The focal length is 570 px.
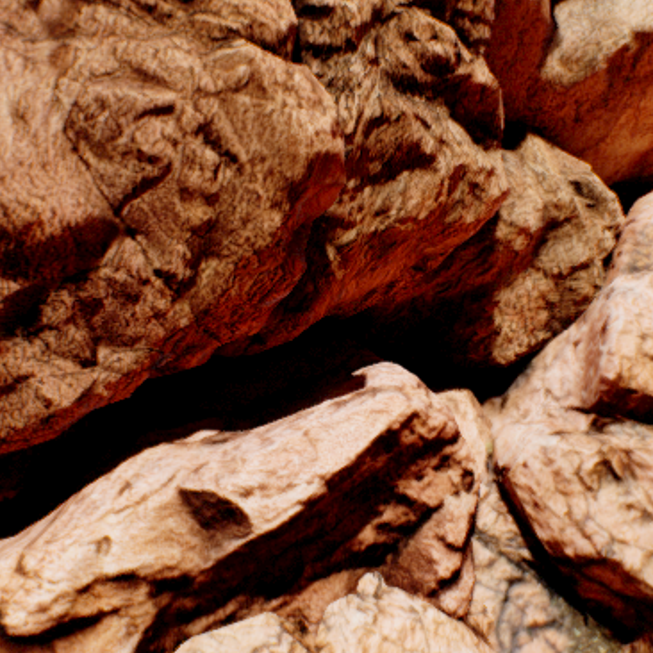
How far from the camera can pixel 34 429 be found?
9285mm

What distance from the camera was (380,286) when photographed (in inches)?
489

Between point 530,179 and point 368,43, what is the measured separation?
5.85 meters

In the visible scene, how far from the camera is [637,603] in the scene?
10.6 meters

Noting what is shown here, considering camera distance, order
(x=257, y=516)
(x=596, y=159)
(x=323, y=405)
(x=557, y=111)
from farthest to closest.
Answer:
1. (x=596, y=159)
2. (x=557, y=111)
3. (x=323, y=405)
4. (x=257, y=516)

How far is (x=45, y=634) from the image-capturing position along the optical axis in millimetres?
8410

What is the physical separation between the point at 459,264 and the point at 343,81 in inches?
222

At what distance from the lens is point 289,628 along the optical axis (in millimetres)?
10355

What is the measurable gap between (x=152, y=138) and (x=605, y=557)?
10729 mm

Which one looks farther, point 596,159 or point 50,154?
point 596,159

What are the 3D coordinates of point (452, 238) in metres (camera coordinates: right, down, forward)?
(2.60, -1.82, 11.52)

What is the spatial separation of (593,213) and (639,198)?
2618mm

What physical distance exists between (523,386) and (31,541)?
37.3ft

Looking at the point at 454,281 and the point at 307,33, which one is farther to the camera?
the point at 454,281

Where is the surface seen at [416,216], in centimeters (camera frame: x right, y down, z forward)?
(174, -211, 1077)

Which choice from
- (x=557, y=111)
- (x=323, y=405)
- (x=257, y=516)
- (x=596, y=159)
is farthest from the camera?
(x=596, y=159)

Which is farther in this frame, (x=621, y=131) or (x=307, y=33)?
(x=621, y=131)

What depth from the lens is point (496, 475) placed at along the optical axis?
522 inches

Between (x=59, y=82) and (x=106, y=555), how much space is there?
6.86 m

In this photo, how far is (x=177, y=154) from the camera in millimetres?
8081

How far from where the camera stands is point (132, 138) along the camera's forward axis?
8.02m

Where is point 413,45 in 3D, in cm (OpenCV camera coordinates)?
(155, -499, 995)

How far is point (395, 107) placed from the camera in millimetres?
9907
